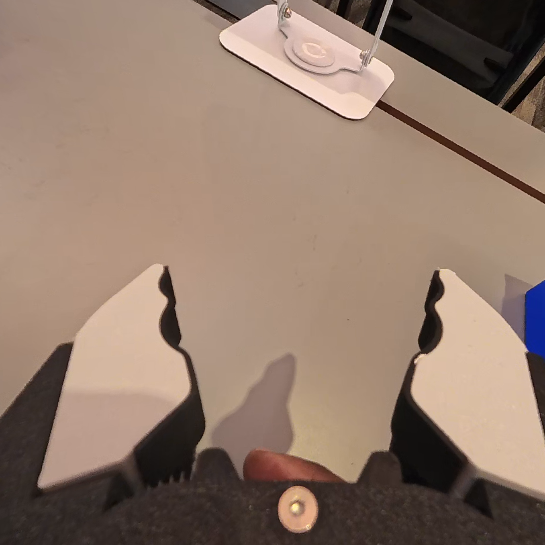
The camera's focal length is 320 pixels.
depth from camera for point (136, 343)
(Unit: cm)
Approximately 8.7 centimeters
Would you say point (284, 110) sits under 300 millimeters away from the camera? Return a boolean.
False
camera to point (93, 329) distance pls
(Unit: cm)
Approximately 9.2 centimeters
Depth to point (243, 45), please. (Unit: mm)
Approximately 452 millimeters
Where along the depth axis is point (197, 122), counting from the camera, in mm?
Approximately 372 millimeters
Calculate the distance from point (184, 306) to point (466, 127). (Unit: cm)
Approximately 47.6 centimeters
